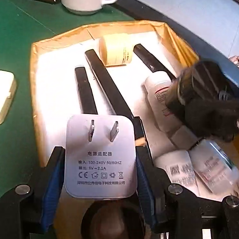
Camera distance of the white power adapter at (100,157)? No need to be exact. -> The depth is 11 cm.
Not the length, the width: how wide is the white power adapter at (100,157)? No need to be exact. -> Around 4 cm, I'd say.
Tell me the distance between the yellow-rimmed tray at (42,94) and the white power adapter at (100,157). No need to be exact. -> That's roughly 14 cm.
